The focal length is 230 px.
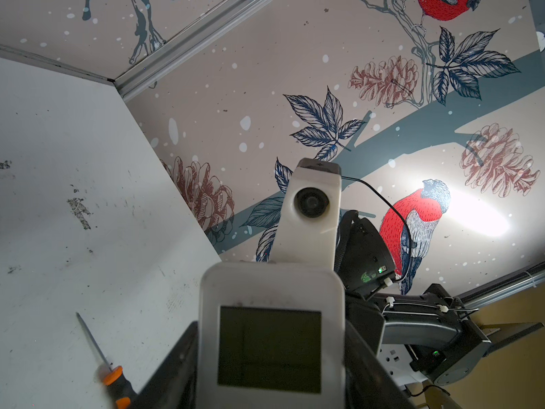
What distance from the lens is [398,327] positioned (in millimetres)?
298

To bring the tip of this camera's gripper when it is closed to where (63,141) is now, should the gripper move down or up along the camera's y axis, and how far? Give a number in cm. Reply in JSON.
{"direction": "up", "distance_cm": 13.8}

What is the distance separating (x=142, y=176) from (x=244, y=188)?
272 millimetres

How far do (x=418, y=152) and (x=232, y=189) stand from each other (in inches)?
20.71

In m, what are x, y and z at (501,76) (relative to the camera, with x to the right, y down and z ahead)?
(0.570, -0.298, 0.574)

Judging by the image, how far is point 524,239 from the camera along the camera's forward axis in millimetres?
699

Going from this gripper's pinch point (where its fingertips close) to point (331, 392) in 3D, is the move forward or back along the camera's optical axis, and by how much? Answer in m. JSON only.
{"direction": "back", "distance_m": 0.017}

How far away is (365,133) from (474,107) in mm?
277

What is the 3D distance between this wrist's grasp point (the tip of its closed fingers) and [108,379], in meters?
0.27

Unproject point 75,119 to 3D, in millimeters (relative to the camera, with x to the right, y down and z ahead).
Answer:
(-335, -136, 380)

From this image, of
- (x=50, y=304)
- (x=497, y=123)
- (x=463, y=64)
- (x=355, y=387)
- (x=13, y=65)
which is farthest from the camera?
(x=497, y=123)

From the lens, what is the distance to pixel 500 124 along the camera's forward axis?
60.8 cm

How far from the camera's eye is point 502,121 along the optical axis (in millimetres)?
606

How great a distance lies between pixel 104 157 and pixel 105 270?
200 mm

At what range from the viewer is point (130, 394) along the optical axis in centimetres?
26.4

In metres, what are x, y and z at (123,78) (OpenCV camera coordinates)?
(-0.377, -0.299, 0.568)

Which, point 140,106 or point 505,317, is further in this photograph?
point 505,317

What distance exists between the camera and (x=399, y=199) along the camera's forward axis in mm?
672

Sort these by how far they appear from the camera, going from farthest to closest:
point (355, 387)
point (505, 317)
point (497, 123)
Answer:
point (505, 317) > point (497, 123) > point (355, 387)

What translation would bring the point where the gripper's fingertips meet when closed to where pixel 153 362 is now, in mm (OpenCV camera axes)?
(-166, 160, 232)

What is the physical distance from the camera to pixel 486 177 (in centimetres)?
65.1

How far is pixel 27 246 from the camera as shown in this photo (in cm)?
24.5

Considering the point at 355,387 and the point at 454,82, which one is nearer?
the point at 355,387

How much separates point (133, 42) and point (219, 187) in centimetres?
36.9

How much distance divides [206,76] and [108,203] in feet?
1.30

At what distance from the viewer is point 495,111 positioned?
59.9 cm
